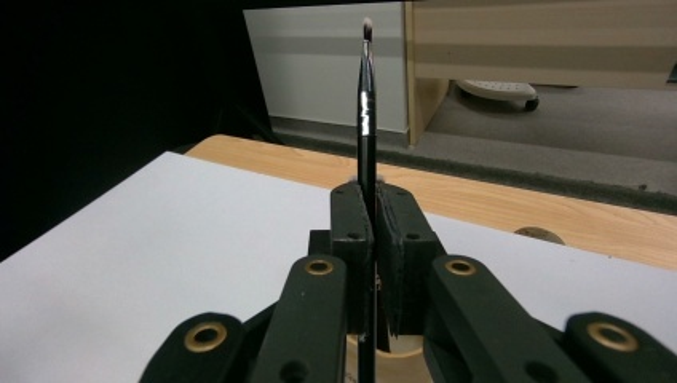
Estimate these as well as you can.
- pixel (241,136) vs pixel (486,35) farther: pixel (241,136)
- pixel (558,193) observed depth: 1.250 m
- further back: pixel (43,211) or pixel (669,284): pixel (43,211)
